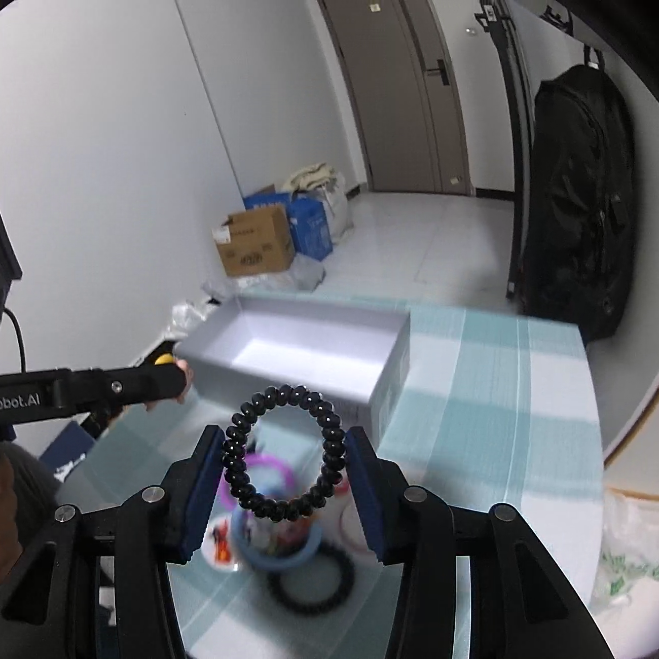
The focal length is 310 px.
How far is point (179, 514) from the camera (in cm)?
7.0
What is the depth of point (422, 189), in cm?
202.9
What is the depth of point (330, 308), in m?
0.27
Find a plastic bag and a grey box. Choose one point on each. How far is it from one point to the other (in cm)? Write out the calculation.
Plastic bag: pixel (304, 273), depth ≈ 118.8 cm
Grey box: pixel (346, 353), depth ≈ 28.6 cm
Gap in the image plane ≈ 30.7 cm
Depth gap = 118.8 − 28.6 = 90.2 cm
Straight-line distance = √(gap in the image plane² + depth gap²) = √(30.7² + 90.2²) = 95.3 cm
